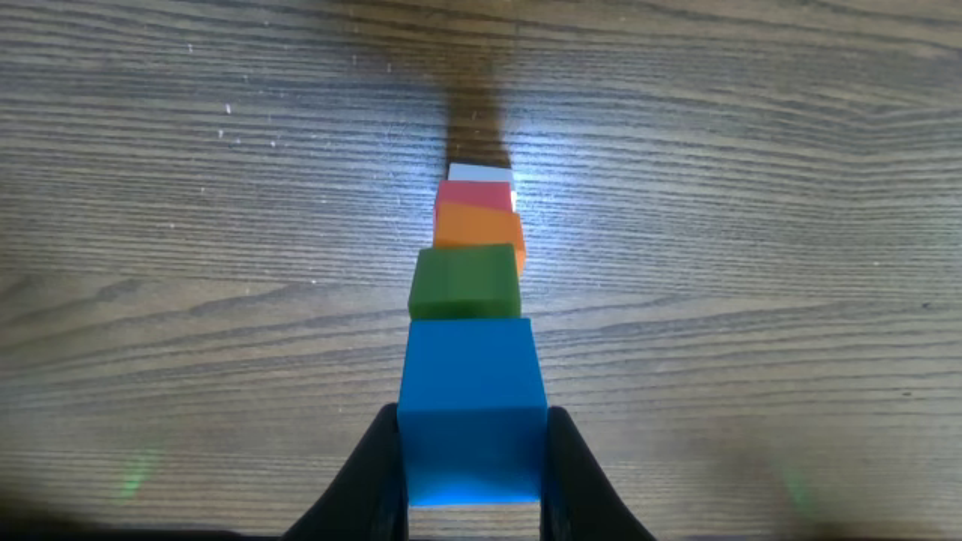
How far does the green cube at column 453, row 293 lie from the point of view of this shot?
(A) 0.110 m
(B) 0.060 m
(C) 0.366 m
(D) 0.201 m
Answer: A
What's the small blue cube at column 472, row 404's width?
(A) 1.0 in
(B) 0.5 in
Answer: A
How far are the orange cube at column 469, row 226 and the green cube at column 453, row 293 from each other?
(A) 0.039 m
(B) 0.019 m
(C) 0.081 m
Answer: A
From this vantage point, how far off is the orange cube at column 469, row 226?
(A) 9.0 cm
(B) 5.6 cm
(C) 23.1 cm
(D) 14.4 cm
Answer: D
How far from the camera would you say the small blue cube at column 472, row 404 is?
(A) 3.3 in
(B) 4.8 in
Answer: A
